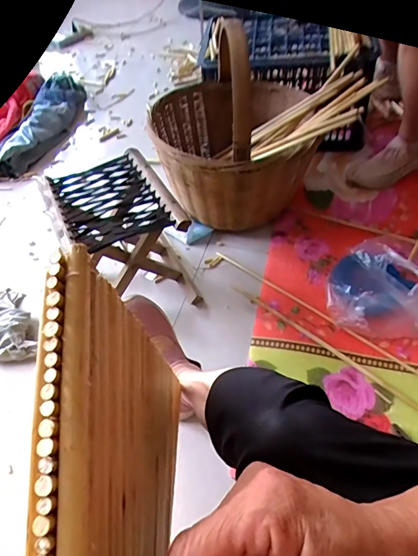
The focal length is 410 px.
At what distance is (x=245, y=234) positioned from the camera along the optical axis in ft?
3.458

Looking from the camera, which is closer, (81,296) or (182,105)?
(81,296)

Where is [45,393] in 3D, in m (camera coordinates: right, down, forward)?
(-0.073, 0.052, 0.184)

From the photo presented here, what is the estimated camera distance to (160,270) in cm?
90.6

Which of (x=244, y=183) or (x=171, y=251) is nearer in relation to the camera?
(x=244, y=183)

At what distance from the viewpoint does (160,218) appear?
758mm

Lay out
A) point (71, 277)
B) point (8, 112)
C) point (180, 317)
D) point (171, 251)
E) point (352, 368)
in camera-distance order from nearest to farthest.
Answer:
point (71, 277) < point (352, 368) < point (180, 317) < point (171, 251) < point (8, 112)

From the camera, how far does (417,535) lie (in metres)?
0.196

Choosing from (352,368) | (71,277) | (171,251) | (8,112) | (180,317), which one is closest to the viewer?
(71,277)

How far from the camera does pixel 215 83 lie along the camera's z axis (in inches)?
40.02

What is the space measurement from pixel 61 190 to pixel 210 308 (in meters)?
0.396

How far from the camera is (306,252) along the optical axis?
1007 mm

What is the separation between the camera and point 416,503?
214 millimetres

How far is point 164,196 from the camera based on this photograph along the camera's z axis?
2.522ft

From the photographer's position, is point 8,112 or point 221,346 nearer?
point 221,346

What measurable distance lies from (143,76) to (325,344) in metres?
1.156

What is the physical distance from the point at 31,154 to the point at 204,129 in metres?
0.551

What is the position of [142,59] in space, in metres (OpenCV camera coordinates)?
(-0.243, -0.801, 1.495)

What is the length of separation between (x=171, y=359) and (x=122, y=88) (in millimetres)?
1100

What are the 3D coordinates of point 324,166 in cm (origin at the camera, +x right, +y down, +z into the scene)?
(31.5, -30.4, 111.6)

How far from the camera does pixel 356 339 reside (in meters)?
0.846

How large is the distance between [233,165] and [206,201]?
0.130 meters

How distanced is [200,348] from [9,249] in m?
0.568
